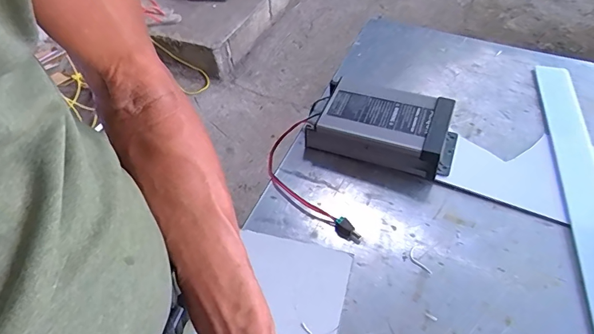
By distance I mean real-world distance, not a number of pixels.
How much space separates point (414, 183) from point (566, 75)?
348 millimetres

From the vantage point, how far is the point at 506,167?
0.551 metres

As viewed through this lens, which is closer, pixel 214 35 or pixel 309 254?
pixel 309 254

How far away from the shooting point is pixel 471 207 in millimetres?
521

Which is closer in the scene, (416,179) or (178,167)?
(178,167)

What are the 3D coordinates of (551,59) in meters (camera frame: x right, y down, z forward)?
(0.443, -0.188, 0.735)

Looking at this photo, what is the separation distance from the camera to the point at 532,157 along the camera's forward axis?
1.867 ft

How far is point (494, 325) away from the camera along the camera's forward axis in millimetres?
426

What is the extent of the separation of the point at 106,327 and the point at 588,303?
47.0 cm

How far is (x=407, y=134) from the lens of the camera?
0.525m

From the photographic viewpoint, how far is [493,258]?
0.474 metres

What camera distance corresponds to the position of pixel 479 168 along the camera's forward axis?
54.9cm

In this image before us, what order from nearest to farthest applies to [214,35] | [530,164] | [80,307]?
[80,307], [530,164], [214,35]

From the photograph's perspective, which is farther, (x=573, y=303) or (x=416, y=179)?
(x=416, y=179)

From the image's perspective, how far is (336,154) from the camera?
572 millimetres

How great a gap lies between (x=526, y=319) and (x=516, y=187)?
0.545ft

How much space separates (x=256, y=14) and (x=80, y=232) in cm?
198.5

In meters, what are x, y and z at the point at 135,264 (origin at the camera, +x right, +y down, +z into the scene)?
(-0.098, 0.059, 0.255)

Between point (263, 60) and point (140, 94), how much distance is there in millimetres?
1734

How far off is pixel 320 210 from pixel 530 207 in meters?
0.257

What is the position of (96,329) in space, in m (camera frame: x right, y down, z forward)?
(-0.107, 0.086, 0.225)

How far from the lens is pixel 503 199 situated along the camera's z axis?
52.3 centimetres

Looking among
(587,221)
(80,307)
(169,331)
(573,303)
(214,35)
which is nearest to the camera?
(80,307)
